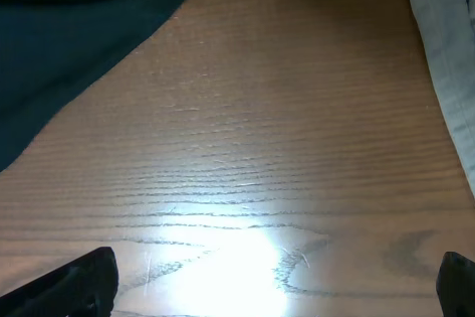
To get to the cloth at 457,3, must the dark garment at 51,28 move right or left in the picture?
right

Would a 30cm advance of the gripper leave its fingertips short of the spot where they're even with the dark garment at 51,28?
no

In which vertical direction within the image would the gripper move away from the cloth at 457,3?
down

